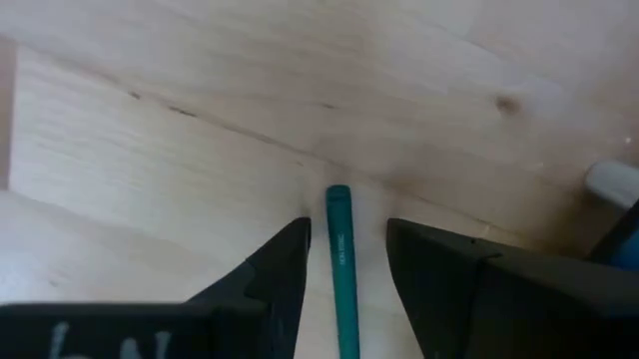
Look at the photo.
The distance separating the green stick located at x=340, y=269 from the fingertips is 1.3 cm.
